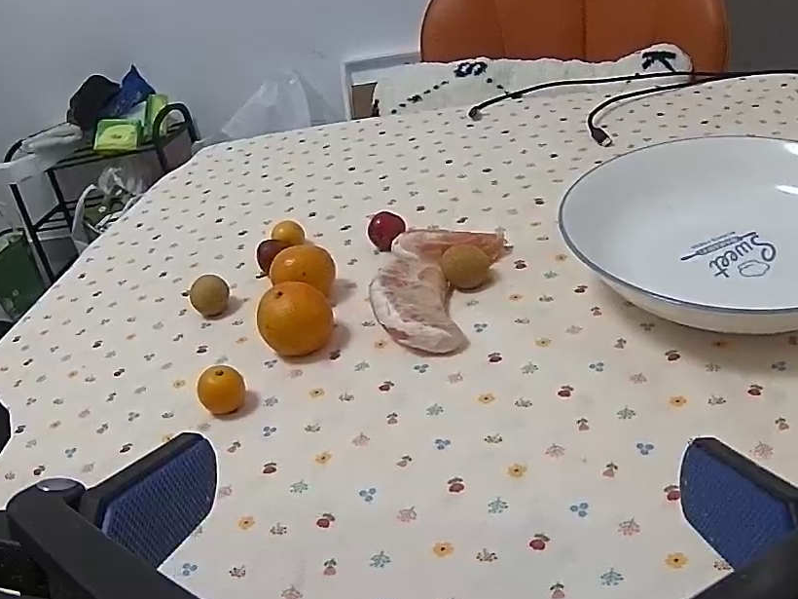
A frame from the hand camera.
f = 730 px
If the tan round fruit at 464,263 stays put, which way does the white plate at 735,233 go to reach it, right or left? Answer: Left.
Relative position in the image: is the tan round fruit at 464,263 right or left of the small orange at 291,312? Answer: Right.
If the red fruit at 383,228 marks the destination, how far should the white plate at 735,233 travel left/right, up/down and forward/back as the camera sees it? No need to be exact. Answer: Left by 9 inches, then up by 0 inches, then forward by 3 inches.
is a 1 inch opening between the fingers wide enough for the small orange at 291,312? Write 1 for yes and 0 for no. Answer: 0
